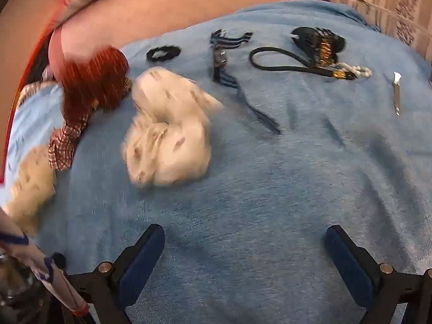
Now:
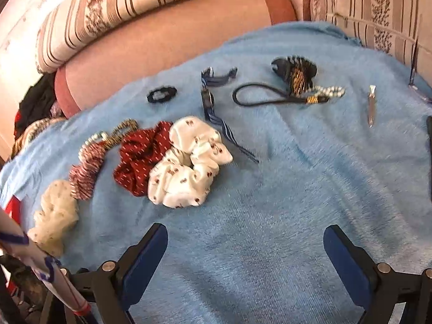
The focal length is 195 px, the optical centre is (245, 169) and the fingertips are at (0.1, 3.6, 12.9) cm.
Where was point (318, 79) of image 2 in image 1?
[343, 56]
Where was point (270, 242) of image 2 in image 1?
[294, 236]
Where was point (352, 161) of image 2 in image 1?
[389, 146]
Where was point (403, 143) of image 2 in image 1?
[428, 138]
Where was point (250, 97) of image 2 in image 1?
[269, 61]
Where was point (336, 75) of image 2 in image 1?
[361, 56]
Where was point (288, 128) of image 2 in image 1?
[314, 99]
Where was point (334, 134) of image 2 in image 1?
[364, 115]
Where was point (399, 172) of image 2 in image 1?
[428, 168]
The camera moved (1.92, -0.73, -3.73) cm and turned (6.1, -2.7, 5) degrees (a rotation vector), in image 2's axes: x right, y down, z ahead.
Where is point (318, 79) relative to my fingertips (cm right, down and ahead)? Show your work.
Match in image 1: (343, 56)
Lens distortion: too large to triangulate
Estimated depth ≈ 24.7 cm
Right of the camera ≈ 10.7 cm
Down from the camera ≈ -13.2 cm
Offset = (right, down, depth) − fingertips = (10.7, -13.2, 24.7) − (0.1, 3.6, 12.9) = (10.6, -16.8, 11.8) cm
If I closed now, would that point be between the fingertips? no
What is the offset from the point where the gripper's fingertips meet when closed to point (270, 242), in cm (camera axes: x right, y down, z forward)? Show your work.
Match in image 1: (294, 236)
Lens distortion: small
With the camera's turn undone = (294, 236) rotated by (-6.1, 2.7, -5) degrees = (313, 256)
Shift in x = 313 − 270 = 43 px
Pixels from centre = 313 − 245 = 68 px
Depth = (focal length × move right − pixels from centre × move ahead) ÷ shift = (195 × 1.92 − 68 × (-3.73)) ÷ 43 = (374.4 − (-253.64)) ÷ 43 = 628.04 ÷ 43 = 14.6 cm
Right of the camera ≈ 2.0 cm
Down from the camera ≈ 5.8 cm
Offset = (right, down, depth) − fingertips = (2.0, 5.8, 14.6) − (0.1, 3.6, 12.9) = (1.9, 2.2, 1.7) cm
If I closed now, would that point be between the fingertips? no
